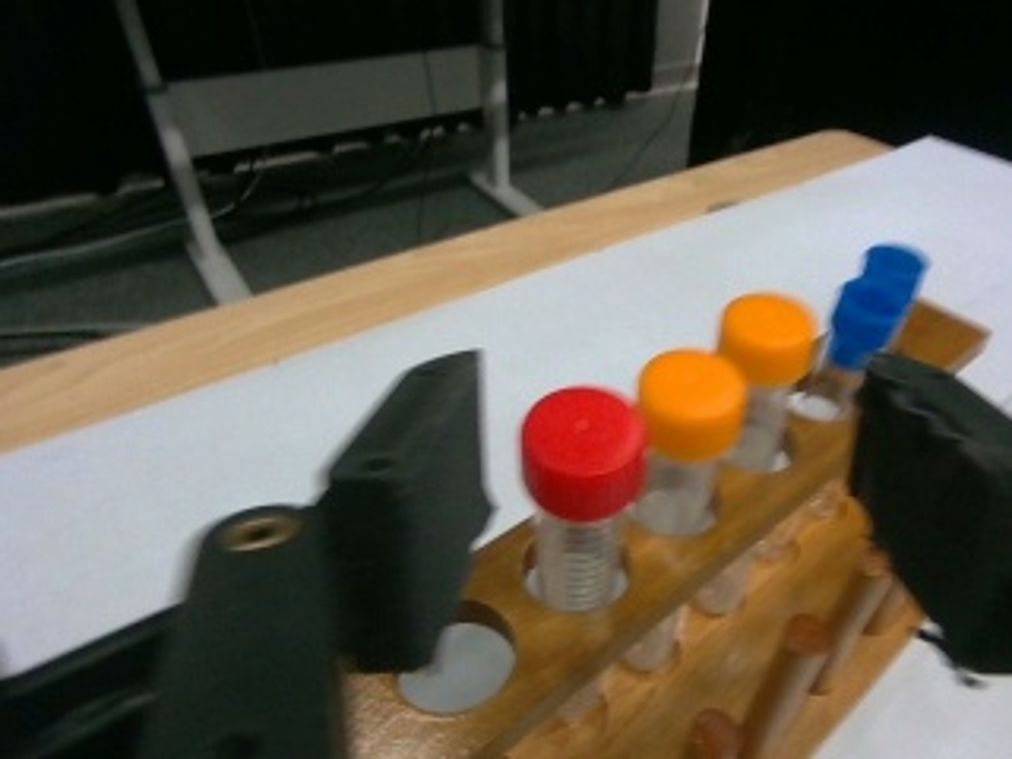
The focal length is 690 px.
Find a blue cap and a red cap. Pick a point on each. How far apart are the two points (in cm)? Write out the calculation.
Blue cap: at (864, 317), depth ≈ 16.3 cm
Red cap: at (580, 438), depth ≈ 11.3 cm
Offset in the image plane ≈ 7.0 cm
Depth offset = 16.3 - 11.3 = 5.0 cm
Straight-line distance = √(offset in the image plane² + depth offset²) = √(7.0² + 5.0²) = 8.6 cm
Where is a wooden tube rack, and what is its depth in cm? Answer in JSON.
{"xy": [570, 646], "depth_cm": 13.0}
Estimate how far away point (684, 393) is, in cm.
12.8
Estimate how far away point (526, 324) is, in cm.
36.3
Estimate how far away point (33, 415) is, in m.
0.312
